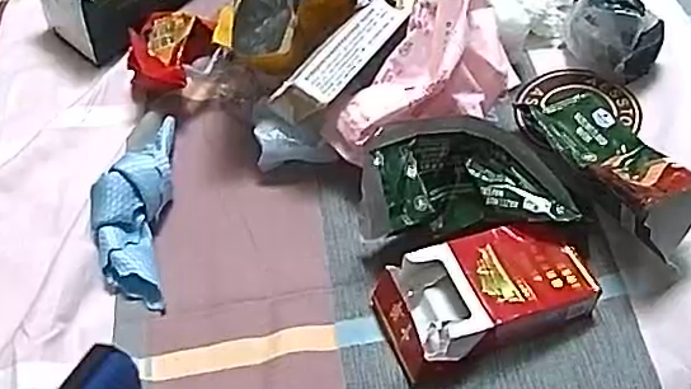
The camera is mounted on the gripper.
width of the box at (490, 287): 6.0cm.
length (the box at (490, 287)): 10.8cm.
